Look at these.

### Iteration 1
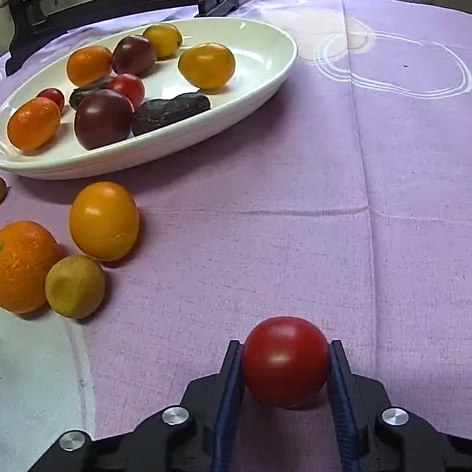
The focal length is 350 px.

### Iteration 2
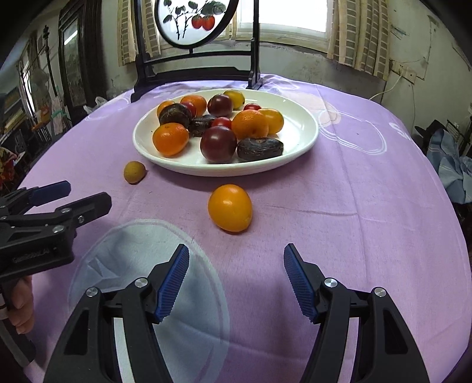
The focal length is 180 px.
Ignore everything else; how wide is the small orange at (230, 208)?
35mm.

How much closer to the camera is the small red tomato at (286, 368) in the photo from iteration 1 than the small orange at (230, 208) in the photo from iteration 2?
35mm.

